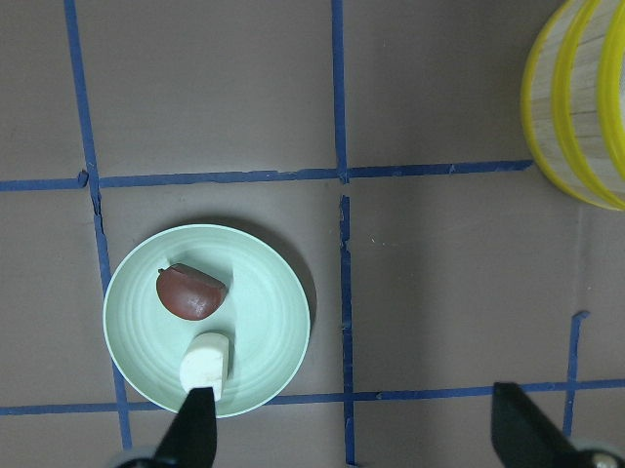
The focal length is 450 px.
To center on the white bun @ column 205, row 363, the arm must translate left.
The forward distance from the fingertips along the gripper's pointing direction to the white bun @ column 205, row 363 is 0.263 meters.
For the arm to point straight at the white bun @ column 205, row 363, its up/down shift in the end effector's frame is 0.095 meters down.
